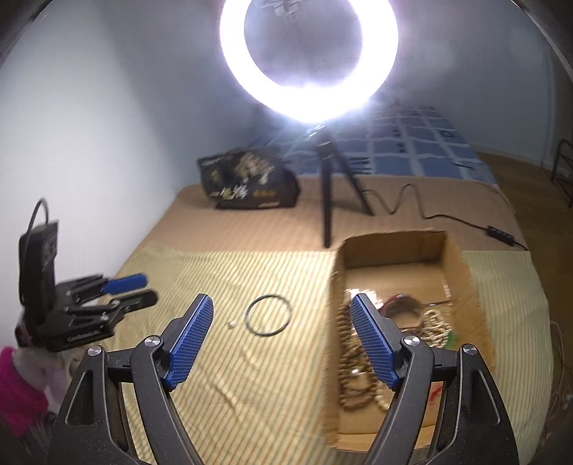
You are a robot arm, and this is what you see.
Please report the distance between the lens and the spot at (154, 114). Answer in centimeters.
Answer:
54.9 centimeters
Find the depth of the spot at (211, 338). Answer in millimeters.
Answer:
297 millimeters
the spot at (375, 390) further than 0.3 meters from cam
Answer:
No
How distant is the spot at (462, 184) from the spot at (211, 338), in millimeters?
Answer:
617 millimeters
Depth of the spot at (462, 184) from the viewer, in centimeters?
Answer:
38.6 centimeters
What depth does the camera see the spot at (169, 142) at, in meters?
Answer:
0.629 meters
